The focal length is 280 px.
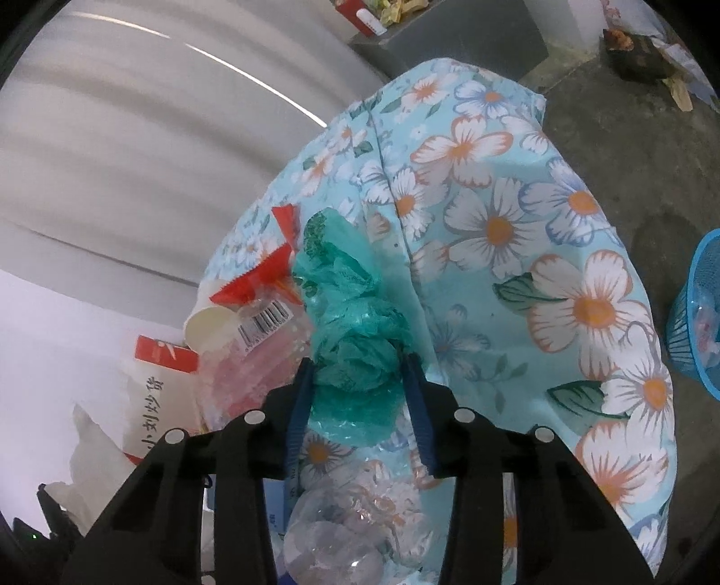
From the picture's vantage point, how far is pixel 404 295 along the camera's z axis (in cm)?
16.4

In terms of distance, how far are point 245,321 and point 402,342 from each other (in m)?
0.129

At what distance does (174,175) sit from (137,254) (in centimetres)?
48.9

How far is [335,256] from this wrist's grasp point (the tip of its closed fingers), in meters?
0.057

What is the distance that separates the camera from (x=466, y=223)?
0.154 meters

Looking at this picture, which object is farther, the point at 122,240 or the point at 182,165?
the point at 122,240

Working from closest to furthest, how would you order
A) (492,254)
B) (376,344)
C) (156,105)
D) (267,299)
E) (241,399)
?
(376,344)
(492,254)
(241,399)
(267,299)
(156,105)

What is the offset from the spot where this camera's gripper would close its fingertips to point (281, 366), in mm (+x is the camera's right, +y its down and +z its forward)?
(-49, 8, 39)

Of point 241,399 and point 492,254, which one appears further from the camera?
point 241,399

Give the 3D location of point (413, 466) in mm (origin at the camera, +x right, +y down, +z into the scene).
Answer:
(31, 92, 128)

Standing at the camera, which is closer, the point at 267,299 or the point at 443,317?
the point at 443,317

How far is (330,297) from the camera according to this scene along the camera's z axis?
0.128 meters

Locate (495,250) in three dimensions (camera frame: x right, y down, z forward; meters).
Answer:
(0.077, -0.026, 0.137)

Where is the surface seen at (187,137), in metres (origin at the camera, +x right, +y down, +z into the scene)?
(-0.616, -0.583, 0.747)

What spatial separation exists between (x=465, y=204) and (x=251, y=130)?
0.951 meters

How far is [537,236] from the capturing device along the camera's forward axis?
12.2 cm

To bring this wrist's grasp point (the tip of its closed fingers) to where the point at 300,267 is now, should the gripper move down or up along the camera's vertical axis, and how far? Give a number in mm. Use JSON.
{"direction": "up", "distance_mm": 52}

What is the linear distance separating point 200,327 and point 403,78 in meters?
0.363

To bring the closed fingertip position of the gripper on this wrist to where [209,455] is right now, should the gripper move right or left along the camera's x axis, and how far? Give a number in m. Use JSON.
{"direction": "left", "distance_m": 0.042}

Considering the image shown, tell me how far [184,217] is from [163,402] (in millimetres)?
1074

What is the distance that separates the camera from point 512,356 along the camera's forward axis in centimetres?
11.8

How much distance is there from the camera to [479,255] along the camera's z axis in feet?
0.470

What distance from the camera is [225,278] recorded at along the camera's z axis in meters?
0.396

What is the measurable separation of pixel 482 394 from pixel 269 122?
1.016 m

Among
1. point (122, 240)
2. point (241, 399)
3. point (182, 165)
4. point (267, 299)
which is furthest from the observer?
point (122, 240)

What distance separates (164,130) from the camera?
2.242 feet

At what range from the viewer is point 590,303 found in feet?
0.313
